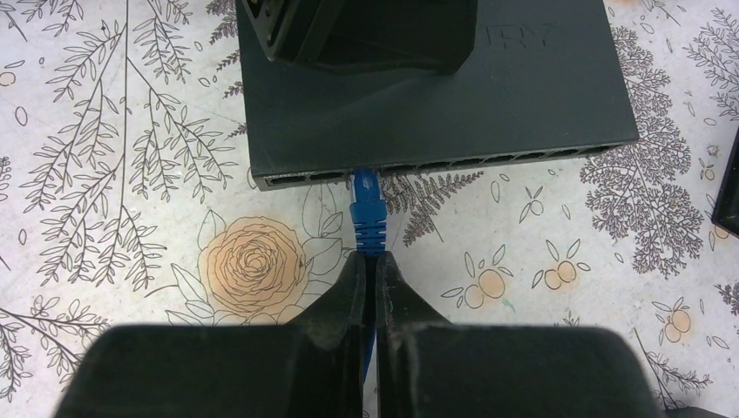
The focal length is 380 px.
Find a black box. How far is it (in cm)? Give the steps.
Location: (530, 104)
Endpoints: (244, 95), (617, 61)
Size in pixels = √((617 − 244)² + (95 − 61)²) = 375 px
Real size ≈ 15.4 cm
Distance from the camera = focal length × real size / size in pixels = 380 × 15.4 / 375 = 15.6 cm
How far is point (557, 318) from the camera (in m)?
0.163
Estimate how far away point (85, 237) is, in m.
0.140
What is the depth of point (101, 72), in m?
0.151
